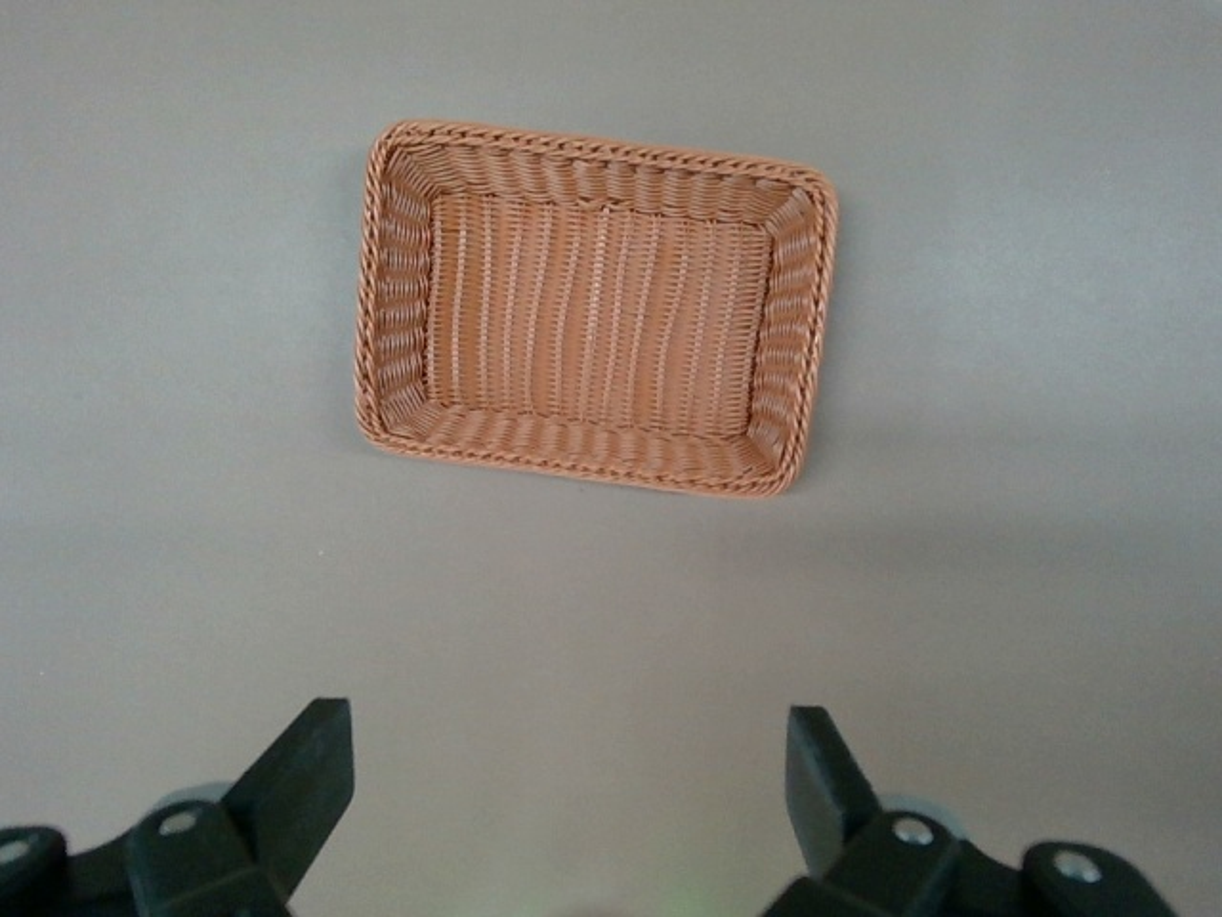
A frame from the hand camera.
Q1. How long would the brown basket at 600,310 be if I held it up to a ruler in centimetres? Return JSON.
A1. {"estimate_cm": 34}

